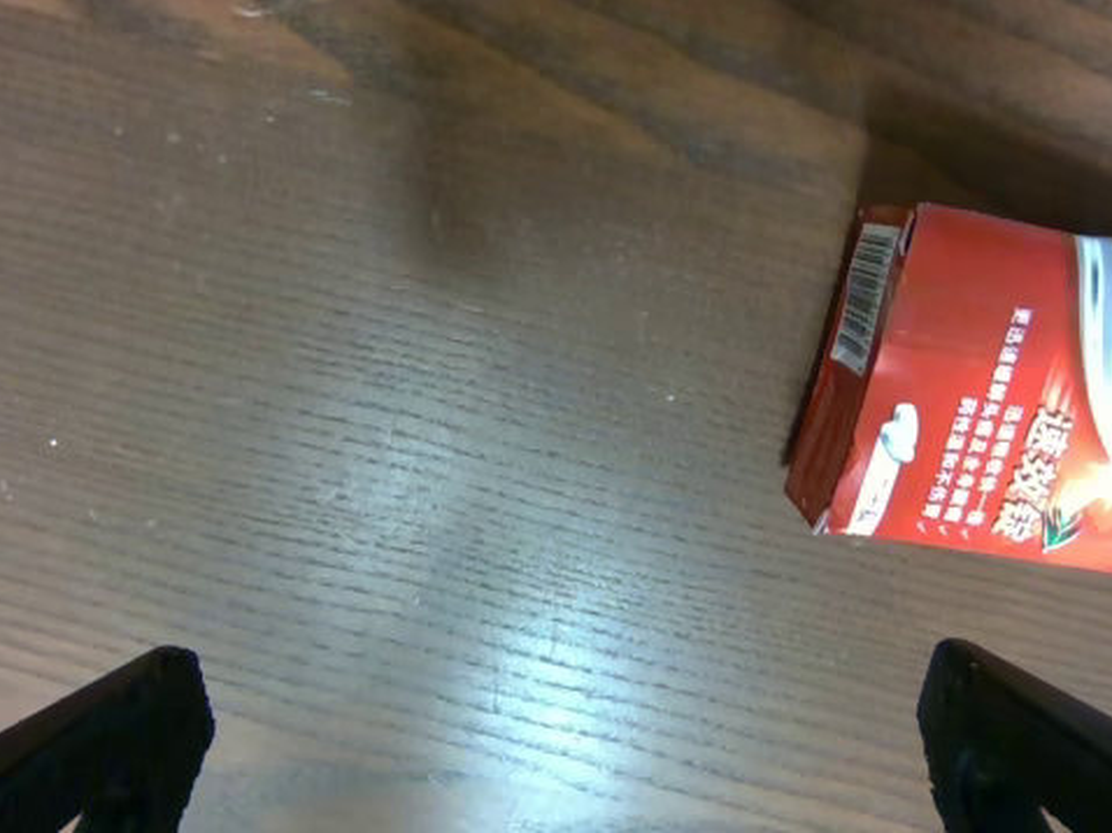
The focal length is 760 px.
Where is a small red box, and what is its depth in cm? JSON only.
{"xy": [1048, 378], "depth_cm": 15.0}
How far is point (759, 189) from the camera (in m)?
0.173
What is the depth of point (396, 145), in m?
0.171
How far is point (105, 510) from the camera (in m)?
0.200
